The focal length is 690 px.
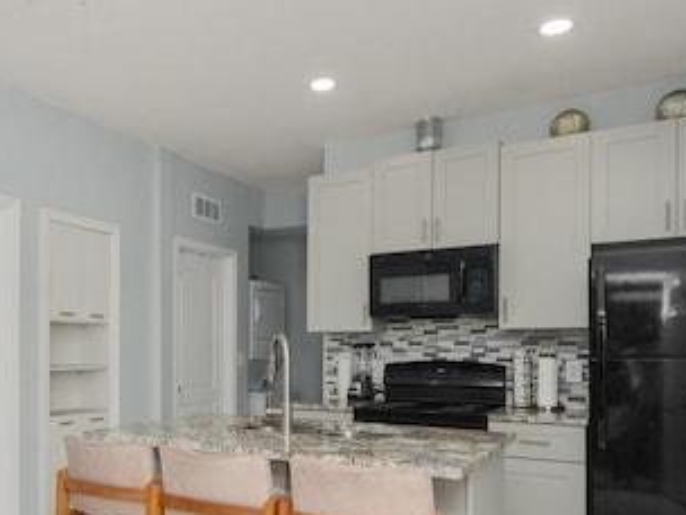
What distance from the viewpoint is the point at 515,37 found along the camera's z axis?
11.5 feet

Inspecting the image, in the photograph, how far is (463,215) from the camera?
4403 millimetres

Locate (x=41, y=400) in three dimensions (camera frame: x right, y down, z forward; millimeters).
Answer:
(-1738, 826, 3682)

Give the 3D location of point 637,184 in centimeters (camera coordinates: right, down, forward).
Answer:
(151, -37, 406)

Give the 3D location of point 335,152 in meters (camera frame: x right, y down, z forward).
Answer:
(-0.09, -0.73, 5.02)

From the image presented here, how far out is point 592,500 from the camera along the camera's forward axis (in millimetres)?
3413

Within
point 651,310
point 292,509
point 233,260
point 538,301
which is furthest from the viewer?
point 233,260

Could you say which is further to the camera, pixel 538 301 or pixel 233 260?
pixel 233 260

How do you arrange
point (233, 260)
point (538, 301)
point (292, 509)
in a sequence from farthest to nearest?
1. point (233, 260)
2. point (538, 301)
3. point (292, 509)

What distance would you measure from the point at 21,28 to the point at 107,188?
1484 mm

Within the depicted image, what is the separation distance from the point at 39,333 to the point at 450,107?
2796mm

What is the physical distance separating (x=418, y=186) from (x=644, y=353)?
1701 millimetres

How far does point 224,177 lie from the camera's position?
5.72 meters

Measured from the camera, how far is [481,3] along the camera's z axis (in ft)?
10.3

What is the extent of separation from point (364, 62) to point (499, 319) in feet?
5.60

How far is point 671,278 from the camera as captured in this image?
3358 millimetres

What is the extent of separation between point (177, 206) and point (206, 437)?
291 centimetres

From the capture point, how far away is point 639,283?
3.40 metres

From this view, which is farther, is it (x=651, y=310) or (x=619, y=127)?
(x=619, y=127)

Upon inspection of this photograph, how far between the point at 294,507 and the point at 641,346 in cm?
203

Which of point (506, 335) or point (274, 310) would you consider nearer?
point (506, 335)

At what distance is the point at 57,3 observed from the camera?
9.23ft

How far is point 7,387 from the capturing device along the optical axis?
3483mm
